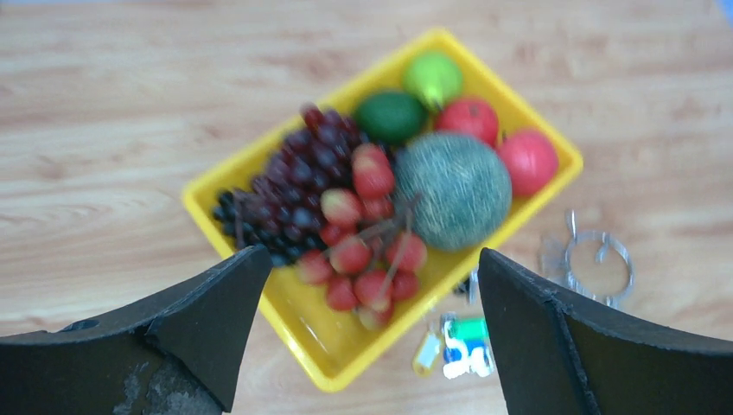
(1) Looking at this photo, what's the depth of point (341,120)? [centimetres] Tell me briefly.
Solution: The z-distance from the camera to point (341,120) is 39.3 centimetres.
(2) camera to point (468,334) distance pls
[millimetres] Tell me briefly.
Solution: The camera is separated from point (468,334) by 394 millimetres.
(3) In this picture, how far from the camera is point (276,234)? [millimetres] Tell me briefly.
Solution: Looking through the camera, point (276,234) is about 369 millimetres away.
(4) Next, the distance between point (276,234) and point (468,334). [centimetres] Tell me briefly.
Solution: The estimated distance from point (468,334) to point (276,234) is 22.5 centimetres.
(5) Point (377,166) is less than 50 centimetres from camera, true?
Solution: Yes.
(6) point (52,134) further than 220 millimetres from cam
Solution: Yes.
